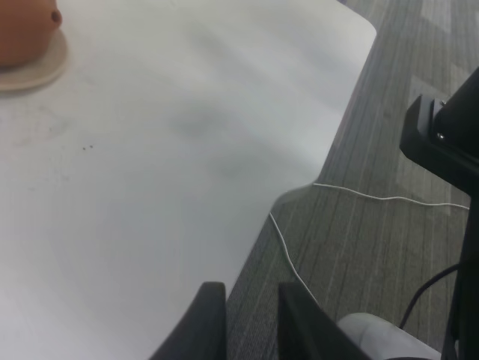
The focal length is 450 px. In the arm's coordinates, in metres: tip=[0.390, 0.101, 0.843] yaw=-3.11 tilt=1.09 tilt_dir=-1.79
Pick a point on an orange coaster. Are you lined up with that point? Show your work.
Orange coaster: pixel (40, 71)
Going straight down, the gripper lands: below the image
Offset right in the image ~ -0.089 m
Offset up in the image ~ 0.204 m
Image right, in the arm's axes = (cos(yaw), sin(yaw)) = (cos(-3.11), sin(-3.11)) = (-1.000, -0.032)
Image up, in the arm's axes = (-sin(yaw), cos(yaw)) = (0.032, -1.000)
Move = offset right * image right + offset up * image up = -0.089 * (-1.000, -0.032) + 0.204 * (0.032, -1.000) = (0.096, -0.201) m
New position = tip + move = (0.390, 0.101) + (0.096, -0.201) = (0.486, -0.100) m
Length of the move = sqrt(0.096**2 + (-0.201)**2) = 0.223 m
Lined up (within 0.02 m)? 0.223 >= 0.02, so no
